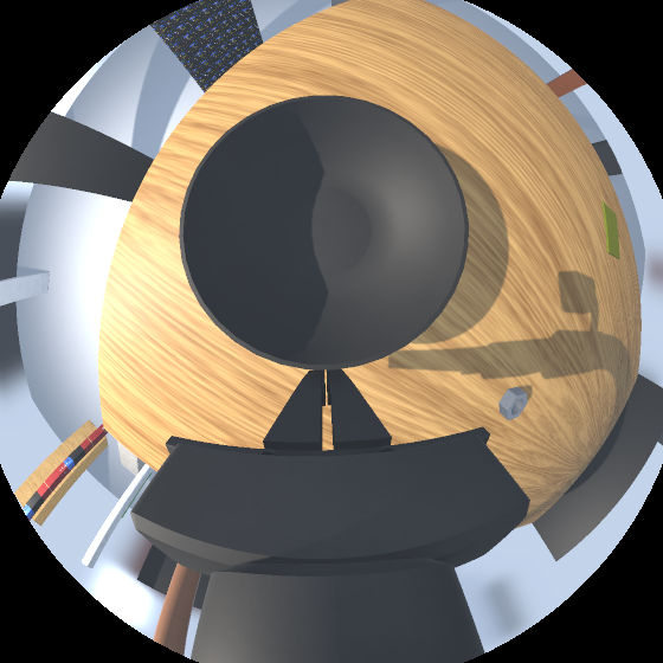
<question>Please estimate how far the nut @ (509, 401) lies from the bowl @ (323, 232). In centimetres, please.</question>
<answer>24.4 centimetres</answer>
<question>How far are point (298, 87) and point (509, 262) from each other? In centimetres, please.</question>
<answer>24.3 centimetres</answer>
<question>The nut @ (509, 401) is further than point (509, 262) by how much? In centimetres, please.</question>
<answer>2.6 centimetres</answer>
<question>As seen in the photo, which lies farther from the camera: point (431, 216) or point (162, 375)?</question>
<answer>Point (162, 375)</answer>
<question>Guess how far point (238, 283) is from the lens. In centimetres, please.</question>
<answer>12.7 centimetres</answer>
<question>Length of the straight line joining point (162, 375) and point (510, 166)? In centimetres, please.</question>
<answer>39.9 centimetres</answer>
